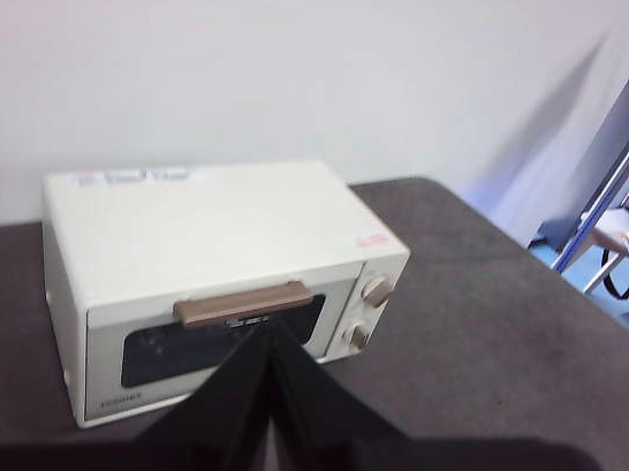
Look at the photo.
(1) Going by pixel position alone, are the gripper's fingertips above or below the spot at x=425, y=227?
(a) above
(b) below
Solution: b
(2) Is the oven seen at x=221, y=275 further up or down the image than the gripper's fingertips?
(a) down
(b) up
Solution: b
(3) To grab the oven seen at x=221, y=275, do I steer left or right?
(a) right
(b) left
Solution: b
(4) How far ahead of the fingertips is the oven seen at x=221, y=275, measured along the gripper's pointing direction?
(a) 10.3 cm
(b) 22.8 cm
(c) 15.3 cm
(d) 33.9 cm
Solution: d
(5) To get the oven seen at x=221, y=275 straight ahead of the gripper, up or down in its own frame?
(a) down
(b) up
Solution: a
